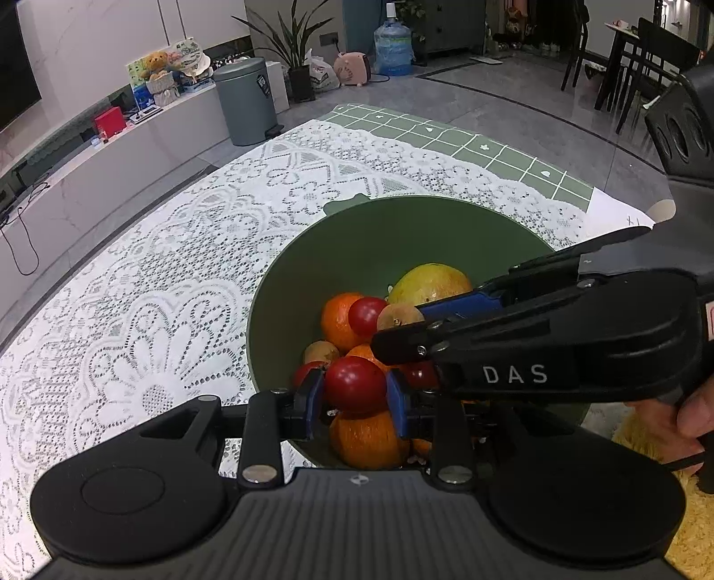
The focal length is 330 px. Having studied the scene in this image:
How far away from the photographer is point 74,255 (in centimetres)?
106.2

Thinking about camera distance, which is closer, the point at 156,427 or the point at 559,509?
the point at 559,509

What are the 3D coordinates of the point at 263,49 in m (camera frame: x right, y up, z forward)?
(-0.554, 1.462, 1.500)

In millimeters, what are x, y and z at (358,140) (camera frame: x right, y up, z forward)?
(0, 238, 465)

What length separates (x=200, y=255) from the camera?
1.094 ft

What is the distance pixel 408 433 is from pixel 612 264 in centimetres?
10.1

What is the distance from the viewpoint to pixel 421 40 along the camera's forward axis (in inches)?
78.97

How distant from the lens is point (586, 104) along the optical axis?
181.3 cm

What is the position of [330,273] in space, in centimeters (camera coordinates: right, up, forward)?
(-1.9, 1.8, 23.5)

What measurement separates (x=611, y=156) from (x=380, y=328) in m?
1.889

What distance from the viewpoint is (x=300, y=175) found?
41.3 cm

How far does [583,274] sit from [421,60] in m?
2.786

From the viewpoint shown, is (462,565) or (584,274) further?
(584,274)

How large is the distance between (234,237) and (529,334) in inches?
12.91

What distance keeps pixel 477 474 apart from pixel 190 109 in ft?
5.655

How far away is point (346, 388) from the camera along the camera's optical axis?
0.492ft

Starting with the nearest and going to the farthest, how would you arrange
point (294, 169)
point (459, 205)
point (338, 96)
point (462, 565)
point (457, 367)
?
point (462, 565) < point (457, 367) < point (459, 205) < point (294, 169) < point (338, 96)

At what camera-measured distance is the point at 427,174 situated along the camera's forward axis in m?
0.389

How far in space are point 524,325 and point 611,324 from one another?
0.088 feet

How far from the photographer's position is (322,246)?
22.4 cm

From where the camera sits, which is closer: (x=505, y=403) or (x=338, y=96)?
(x=505, y=403)

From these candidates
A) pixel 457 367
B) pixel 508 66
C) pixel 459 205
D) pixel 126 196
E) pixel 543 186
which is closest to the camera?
pixel 457 367

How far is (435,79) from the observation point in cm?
192.6
